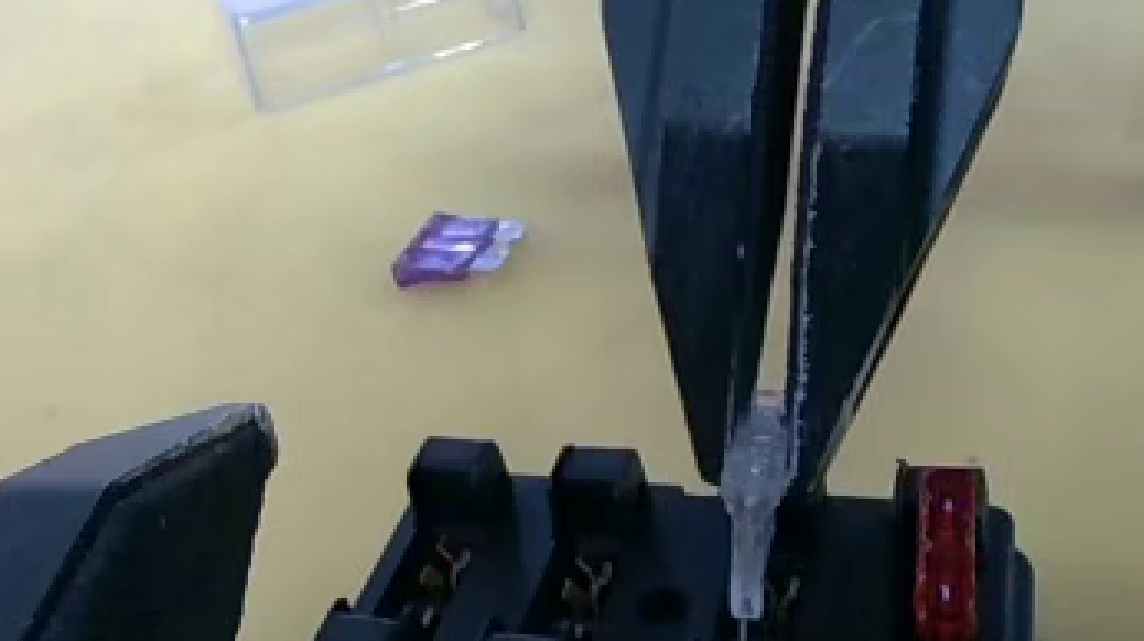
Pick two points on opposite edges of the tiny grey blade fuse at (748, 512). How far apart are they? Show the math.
Physical span ≈ 2.1 cm
Opposite edges: (731, 616), (769, 392)
Span in pixels = sqrt((769 - 731)^2 + (616 - 392)^2) = 227 px
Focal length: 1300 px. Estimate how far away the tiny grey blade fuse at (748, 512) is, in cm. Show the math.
Depth = focal length * physical span / span in pixels = 1300 * 2.1 / 227 = 12.0 cm
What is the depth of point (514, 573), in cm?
12.5
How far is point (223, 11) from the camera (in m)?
0.296
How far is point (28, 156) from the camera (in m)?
0.298
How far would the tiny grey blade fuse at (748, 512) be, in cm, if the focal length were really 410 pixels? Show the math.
Depth = focal length * physical span / span in pixels = 410 * 2.1 / 227 = 3.8 cm
